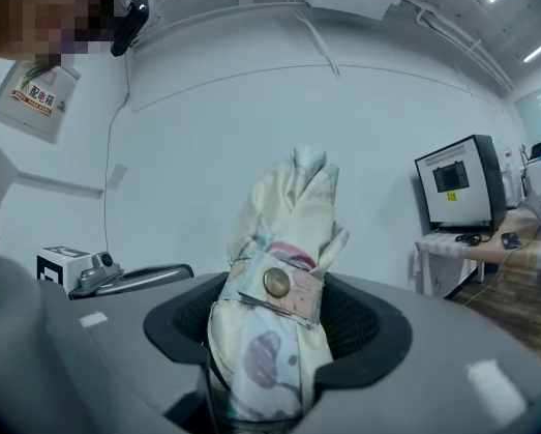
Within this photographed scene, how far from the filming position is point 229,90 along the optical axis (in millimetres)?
837

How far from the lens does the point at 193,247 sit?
857 mm

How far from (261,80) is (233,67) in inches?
10.36

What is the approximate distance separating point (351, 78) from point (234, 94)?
34.86 inches

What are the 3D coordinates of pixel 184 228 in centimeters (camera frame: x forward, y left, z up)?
(85.7, 50.4, -7.5)

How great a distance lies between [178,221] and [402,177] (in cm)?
145.0

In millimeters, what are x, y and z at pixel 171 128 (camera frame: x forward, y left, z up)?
(849, 678, 577)

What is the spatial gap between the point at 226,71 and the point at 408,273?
1904 mm

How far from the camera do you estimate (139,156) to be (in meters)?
0.855

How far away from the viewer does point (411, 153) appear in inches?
32.13

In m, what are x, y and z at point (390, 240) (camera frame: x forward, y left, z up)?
(0.824, -0.737, -0.164)

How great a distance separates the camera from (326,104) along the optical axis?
0.828 m

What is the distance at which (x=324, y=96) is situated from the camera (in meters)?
0.827

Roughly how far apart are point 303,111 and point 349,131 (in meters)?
0.317

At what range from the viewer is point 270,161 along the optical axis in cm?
84.5

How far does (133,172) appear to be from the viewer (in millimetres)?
857

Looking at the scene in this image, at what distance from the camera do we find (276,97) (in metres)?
0.835

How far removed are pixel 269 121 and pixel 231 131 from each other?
0.793 feet
